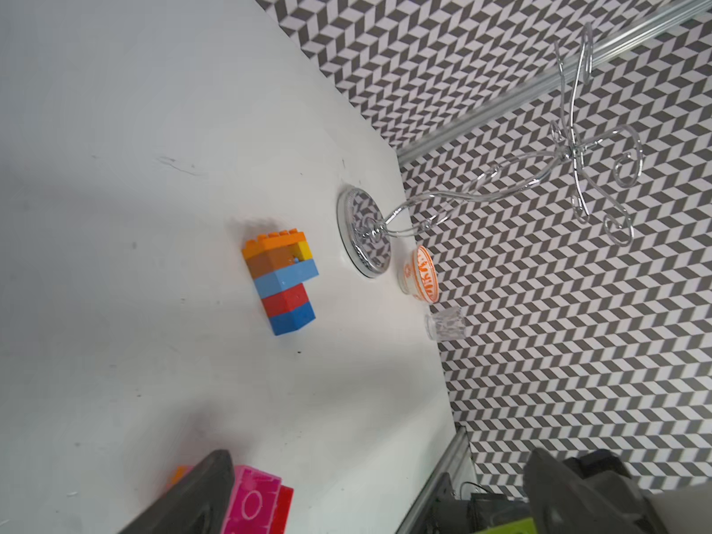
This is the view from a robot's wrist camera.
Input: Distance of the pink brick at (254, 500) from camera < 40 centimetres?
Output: Yes.
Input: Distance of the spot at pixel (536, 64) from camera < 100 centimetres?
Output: Yes.
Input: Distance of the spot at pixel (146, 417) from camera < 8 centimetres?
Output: No.
